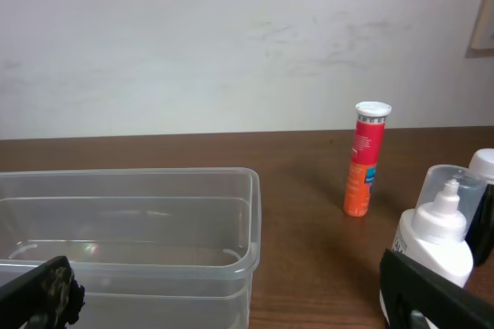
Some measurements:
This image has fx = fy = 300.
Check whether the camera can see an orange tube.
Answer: yes
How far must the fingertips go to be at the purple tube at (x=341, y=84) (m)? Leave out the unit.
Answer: no purple tube in view
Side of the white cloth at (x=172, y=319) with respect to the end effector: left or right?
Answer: no white cloth in this image
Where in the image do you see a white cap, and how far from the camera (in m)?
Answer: (x=492, y=164), 0.244 m
